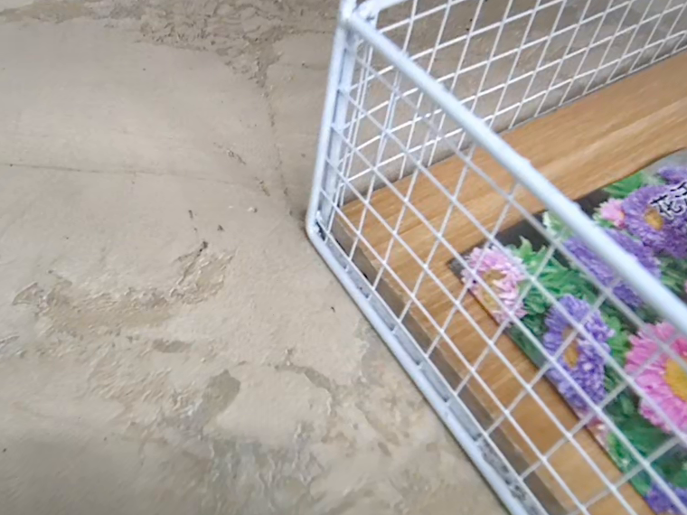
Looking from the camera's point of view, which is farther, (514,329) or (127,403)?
(514,329)

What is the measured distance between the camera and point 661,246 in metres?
0.230

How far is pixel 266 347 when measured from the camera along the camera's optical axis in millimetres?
194

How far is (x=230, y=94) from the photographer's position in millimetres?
268

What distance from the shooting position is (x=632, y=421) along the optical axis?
192mm

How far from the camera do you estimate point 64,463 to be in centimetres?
16.1

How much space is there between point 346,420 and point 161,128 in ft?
0.459

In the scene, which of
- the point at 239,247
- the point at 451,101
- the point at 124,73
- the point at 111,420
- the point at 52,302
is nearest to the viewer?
the point at 451,101

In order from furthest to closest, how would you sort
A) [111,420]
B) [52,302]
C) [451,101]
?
[52,302] > [111,420] > [451,101]

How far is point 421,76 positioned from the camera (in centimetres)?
14.3

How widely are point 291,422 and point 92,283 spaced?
82 millimetres

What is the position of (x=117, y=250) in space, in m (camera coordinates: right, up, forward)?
(-0.082, 0.002, 0.208)

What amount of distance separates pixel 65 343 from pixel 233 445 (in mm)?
64

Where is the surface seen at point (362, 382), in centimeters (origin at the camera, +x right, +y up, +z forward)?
(0.4, -3.7, 19.2)

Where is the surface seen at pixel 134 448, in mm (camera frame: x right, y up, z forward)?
(-62, -52, 167)

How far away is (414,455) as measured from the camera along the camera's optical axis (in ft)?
0.594

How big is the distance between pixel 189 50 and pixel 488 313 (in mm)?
179

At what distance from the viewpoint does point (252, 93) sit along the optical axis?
26.9 centimetres

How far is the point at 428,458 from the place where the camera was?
181 millimetres

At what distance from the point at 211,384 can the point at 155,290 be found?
39mm

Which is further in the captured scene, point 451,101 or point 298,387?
point 298,387

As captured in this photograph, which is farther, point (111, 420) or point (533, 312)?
point (533, 312)

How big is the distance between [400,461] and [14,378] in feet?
0.396
